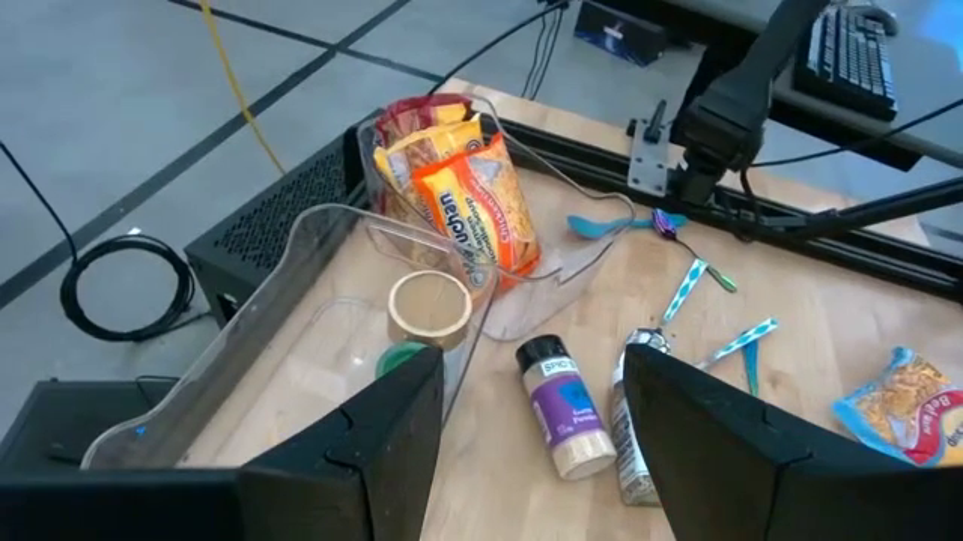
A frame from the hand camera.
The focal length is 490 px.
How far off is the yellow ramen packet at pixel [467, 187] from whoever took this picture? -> About 46 centimetres.
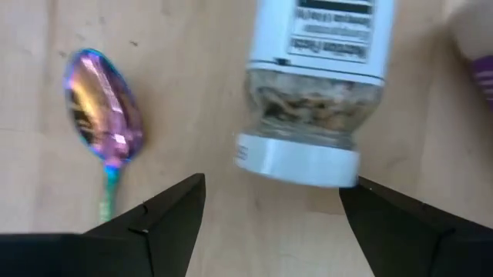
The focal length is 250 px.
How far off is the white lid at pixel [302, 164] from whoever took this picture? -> About 7 centimetres.
